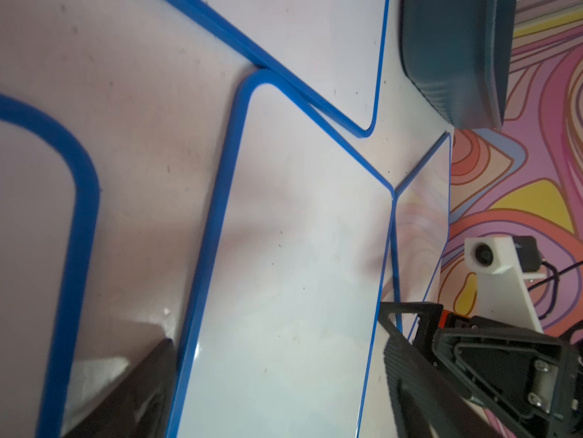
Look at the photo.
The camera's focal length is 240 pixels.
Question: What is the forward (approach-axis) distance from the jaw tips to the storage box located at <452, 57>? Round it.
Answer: Approximately 8 in

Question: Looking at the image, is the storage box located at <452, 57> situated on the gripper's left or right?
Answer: Right

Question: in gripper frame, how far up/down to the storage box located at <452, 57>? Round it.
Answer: Up: 4 in

